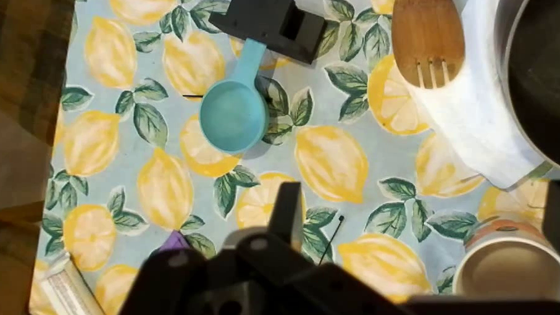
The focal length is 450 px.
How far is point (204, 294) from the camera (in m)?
0.11
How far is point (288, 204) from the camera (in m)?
0.14
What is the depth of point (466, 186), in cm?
41.1
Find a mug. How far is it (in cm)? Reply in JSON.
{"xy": [512, 268], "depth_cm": 37.6}
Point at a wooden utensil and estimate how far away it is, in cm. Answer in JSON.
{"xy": [426, 22], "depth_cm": 39.7}
